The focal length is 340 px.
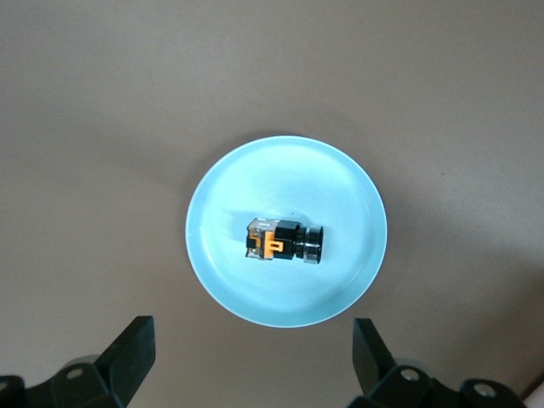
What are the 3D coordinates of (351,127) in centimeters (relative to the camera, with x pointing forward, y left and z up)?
(30.8, -7.3, 6.9)

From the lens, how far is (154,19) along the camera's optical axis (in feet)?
0.957

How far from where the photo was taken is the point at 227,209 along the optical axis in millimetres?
323

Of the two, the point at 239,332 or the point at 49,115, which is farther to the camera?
the point at 239,332

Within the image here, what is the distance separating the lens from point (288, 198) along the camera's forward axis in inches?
12.58

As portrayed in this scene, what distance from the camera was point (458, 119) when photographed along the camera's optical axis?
30.3 centimetres

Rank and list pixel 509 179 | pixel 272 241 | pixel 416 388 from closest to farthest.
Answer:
pixel 416 388 → pixel 272 241 → pixel 509 179

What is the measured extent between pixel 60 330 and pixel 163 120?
0.839 ft

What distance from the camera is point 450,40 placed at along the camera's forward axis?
0.289 meters

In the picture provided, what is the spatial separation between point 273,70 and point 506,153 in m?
0.227

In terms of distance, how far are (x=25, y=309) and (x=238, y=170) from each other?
277mm

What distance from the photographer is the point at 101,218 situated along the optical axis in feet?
1.094

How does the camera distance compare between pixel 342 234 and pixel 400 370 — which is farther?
pixel 342 234

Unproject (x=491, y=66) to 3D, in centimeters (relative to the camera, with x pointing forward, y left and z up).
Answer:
(29.3, -19.2, 12.0)

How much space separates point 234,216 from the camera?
0.325 meters

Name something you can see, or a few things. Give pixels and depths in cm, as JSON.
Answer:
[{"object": "plate", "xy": [281, 179], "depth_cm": 31.5}, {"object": "switch", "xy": [282, 243], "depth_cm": 29.2}]

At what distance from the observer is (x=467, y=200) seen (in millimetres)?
320

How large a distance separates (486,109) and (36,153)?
1.374 feet
